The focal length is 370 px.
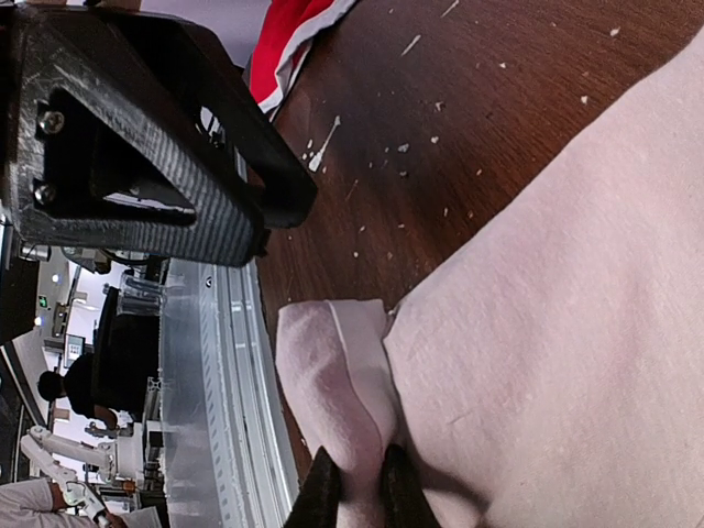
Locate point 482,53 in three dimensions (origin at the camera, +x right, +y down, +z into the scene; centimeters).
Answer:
(3.9, -6.4, 9.9)

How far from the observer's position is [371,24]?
0.532 feet

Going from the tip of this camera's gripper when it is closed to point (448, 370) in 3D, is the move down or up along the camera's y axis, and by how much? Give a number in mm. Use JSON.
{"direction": "up", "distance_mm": 32}

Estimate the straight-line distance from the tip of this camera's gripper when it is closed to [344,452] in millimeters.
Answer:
21

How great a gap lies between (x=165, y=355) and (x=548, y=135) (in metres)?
0.643

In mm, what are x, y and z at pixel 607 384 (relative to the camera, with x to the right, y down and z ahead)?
(39, 19, 48)

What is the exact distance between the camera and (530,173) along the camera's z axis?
0.081 meters

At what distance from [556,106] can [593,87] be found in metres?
0.011

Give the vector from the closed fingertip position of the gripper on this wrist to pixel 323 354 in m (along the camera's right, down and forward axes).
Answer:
(-0.010, -0.030, 0.003)

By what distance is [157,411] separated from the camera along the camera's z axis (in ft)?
2.095

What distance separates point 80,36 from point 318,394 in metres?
0.109

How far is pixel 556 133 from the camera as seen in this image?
0.250 ft

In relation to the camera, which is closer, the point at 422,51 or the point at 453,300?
the point at 453,300

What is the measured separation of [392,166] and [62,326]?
3.867 metres

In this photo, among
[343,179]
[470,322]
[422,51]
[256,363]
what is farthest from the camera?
[256,363]

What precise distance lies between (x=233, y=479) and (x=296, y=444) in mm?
91

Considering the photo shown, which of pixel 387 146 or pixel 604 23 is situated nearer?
pixel 604 23

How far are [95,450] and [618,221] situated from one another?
1007 millimetres

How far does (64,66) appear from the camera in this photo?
0.064m

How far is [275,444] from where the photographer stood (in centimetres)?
16.9

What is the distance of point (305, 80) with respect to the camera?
22.3 centimetres

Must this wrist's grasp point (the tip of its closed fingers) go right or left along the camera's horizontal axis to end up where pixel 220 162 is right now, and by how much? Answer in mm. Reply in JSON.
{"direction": "left", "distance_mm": 33}

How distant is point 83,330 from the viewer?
2800 mm

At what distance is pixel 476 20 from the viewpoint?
102mm

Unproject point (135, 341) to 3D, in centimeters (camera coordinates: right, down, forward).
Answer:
(-68.3, 24.8, 99.8)

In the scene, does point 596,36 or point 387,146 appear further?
point 387,146

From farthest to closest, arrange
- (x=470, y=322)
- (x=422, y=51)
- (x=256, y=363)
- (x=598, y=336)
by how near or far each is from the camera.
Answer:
(x=256, y=363), (x=422, y=51), (x=470, y=322), (x=598, y=336)
